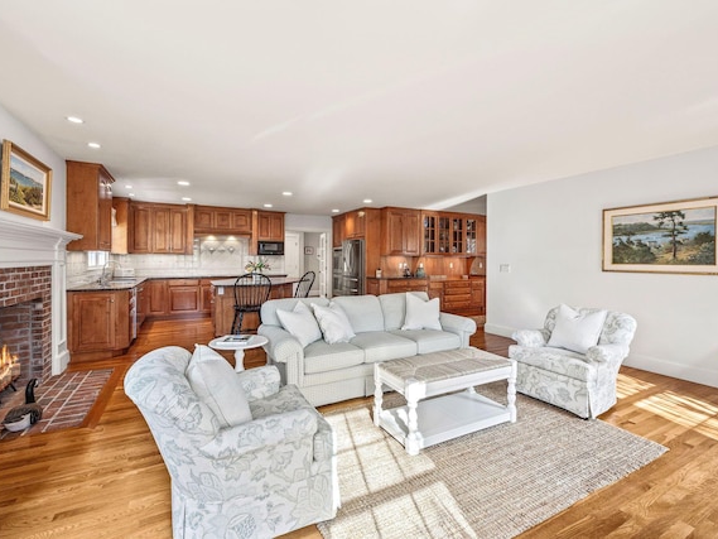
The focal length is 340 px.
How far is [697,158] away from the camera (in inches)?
148

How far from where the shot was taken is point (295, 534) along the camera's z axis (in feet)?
5.39

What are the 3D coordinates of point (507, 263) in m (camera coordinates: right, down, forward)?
(2.40, -0.10, 5.66)

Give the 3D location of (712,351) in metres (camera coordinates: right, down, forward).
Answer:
(3.61, 0.84, 3.67)

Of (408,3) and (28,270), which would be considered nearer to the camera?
(408,3)

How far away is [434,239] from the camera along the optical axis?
26.0 ft

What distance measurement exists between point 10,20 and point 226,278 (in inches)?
227

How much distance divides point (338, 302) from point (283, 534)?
235 cm

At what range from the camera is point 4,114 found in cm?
260

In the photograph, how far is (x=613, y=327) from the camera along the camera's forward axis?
3.21 m

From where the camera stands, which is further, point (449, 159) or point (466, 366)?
point (449, 159)

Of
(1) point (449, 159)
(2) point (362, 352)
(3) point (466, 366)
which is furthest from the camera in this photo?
(1) point (449, 159)

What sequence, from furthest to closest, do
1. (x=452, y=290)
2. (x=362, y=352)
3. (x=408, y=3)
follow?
(x=452, y=290) → (x=362, y=352) → (x=408, y=3)

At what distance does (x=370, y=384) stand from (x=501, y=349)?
252 centimetres

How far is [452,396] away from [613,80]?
2.60 meters

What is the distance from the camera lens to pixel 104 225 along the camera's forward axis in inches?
171

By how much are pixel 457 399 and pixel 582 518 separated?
50.1 inches

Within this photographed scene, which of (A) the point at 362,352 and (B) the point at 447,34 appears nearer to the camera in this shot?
(B) the point at 447,34

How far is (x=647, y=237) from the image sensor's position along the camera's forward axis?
4099mm

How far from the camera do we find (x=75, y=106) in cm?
255

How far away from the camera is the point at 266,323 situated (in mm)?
3457

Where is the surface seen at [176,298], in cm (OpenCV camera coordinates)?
(-381, 60, 699)

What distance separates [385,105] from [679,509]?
2.97 meters
